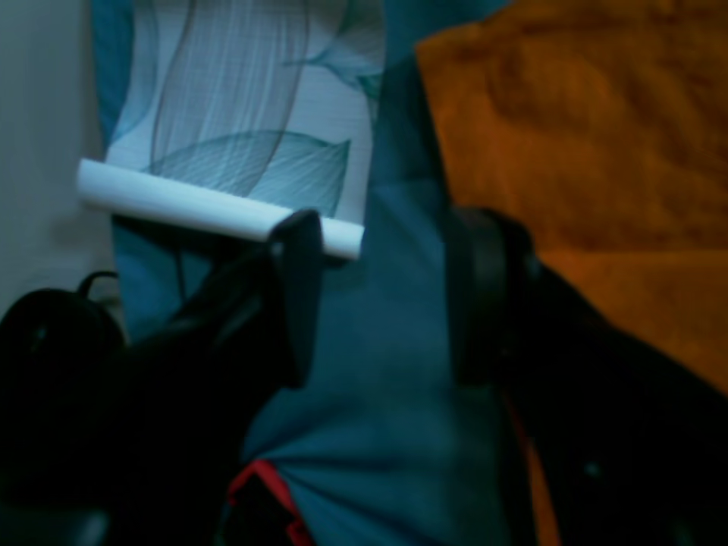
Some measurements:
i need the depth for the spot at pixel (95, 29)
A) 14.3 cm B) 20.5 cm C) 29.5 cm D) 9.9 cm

B) 20.5 cm

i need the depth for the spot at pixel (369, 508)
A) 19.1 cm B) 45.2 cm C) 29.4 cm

A) 19.1 cm

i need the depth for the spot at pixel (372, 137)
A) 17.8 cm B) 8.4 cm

A) 17.8 cm

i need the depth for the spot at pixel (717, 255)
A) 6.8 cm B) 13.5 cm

B) 13.5 cm

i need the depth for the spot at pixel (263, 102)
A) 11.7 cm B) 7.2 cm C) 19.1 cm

C) 19.1 cm

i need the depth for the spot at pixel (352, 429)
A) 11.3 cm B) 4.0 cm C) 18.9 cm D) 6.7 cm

C) 18.9 cm

